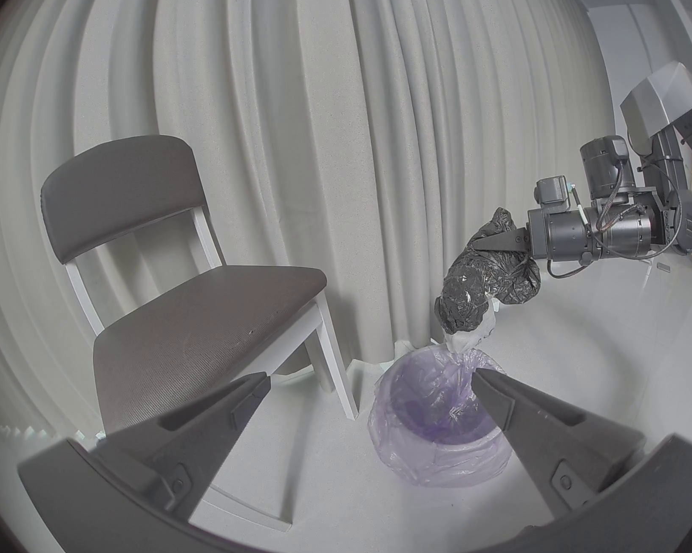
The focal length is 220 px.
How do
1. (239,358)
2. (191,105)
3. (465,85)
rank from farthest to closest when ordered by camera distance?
(465,85), (191,105), (239,358)

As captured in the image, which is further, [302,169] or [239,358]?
[302,169]

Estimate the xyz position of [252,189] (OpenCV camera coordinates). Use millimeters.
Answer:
(-227, -206, 489)

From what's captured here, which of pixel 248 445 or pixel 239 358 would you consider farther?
pixel 248 445

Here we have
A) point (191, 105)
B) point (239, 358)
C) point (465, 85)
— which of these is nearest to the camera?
point (239, 358)

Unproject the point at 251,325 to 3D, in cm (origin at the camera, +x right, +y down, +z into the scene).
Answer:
(-11.7, 6.1, 26.0)

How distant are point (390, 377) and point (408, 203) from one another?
0.411 metres

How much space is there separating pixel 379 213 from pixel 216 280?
1.294ft

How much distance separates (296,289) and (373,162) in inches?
13.04

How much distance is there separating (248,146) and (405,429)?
2.158ft

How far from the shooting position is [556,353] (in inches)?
21.09

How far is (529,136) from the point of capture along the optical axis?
60.9cm

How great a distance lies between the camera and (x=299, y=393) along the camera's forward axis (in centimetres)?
66.9

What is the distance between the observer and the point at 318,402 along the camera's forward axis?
623 millimetres

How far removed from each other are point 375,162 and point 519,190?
61.6 cm

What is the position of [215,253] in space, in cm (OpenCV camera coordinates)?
(-35.9, -5.9, 55.9)

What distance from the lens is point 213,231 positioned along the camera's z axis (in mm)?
550

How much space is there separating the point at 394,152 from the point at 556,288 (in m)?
1.087

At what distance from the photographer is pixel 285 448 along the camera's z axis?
0.493 meters

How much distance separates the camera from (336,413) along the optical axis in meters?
0.578

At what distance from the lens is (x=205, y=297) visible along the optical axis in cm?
36.3

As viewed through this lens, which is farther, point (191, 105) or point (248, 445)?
point (248, 445)

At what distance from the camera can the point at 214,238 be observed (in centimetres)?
55.7
